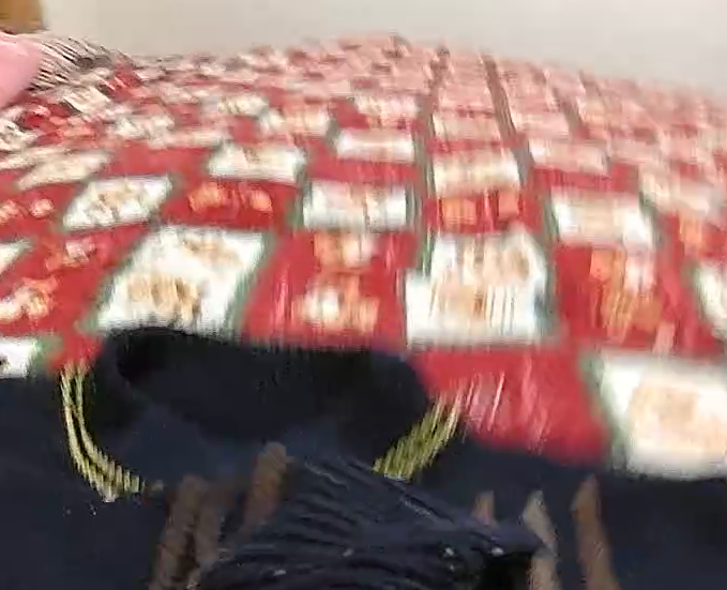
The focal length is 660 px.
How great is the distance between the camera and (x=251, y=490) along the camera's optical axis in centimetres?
19.3

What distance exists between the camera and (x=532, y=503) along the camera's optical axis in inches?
8.19

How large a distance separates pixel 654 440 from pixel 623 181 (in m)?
0.38

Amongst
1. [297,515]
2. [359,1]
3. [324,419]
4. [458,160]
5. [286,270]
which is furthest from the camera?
[359,1]

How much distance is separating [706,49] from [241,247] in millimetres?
2228

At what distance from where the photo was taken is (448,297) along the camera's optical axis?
14.95 inches

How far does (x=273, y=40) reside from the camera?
6.498ft

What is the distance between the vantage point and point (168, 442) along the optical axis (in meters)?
0.24

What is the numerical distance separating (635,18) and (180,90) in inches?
66.66

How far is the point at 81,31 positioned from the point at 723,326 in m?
2.05

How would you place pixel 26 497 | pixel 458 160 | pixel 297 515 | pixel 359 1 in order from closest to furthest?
1. pixel 297 515
2. pixel 26 497
3. pixel 458 160
4. pixel 359 1

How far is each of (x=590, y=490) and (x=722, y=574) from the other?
55mm

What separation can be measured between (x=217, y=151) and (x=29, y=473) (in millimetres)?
470

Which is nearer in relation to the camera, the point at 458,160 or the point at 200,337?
the point at 200,337

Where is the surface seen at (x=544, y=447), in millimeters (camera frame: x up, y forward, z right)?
(-60, 261, 76)

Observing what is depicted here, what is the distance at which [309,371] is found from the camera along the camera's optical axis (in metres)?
0.26

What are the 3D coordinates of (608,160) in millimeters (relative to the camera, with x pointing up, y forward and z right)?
(155, 655, 254)

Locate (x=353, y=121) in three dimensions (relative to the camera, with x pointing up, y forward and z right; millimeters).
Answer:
(205, 752, -8)

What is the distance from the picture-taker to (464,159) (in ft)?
2.06

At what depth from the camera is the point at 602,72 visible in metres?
2.07

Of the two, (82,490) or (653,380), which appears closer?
(82,490)

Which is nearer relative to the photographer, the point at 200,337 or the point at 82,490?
the point at 82,490

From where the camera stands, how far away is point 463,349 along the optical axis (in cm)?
33.0
